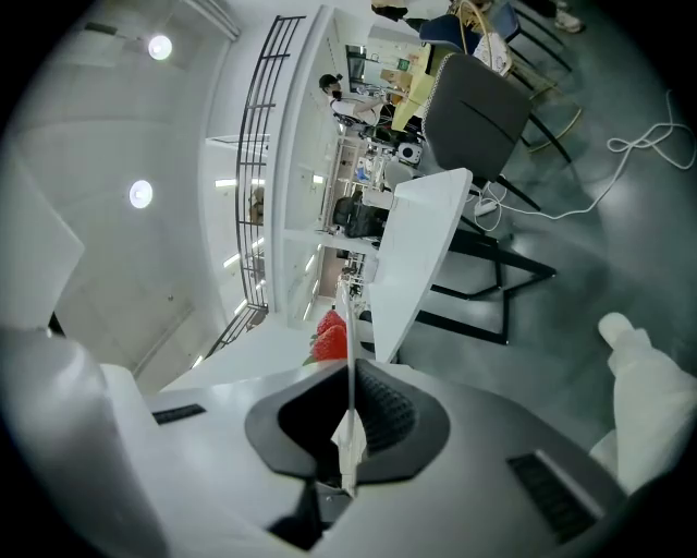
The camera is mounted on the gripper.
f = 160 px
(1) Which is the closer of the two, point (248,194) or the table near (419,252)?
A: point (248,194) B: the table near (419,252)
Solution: B
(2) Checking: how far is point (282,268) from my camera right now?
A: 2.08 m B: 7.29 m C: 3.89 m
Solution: C
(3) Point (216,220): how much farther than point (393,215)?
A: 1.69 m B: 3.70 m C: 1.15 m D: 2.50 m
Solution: B
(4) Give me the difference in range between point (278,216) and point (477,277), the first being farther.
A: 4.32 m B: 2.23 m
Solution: B
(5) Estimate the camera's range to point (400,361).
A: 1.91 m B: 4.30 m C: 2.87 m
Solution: A
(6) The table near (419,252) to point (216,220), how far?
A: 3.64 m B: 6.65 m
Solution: B
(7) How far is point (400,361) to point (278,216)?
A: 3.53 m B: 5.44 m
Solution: A
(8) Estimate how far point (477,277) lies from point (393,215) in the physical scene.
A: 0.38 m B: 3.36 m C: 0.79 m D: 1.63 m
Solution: C
